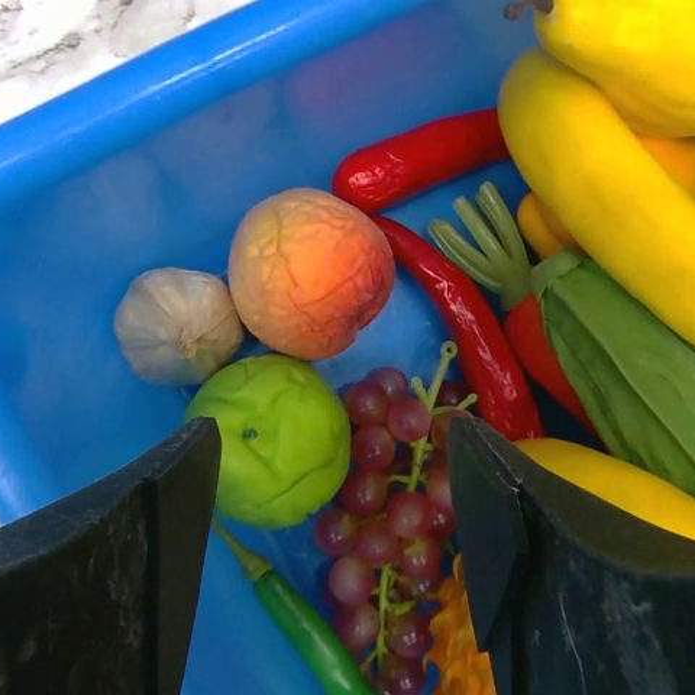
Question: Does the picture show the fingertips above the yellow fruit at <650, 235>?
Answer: Nope.

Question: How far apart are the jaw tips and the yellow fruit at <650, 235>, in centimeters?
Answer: 12.5 centimetres.

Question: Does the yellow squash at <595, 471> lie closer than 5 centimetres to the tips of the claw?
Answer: Nope.

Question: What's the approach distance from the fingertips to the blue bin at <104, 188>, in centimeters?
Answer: 6.6 centimetres.

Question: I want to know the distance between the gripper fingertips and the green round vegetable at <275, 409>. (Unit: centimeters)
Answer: 7.6 centimetres.

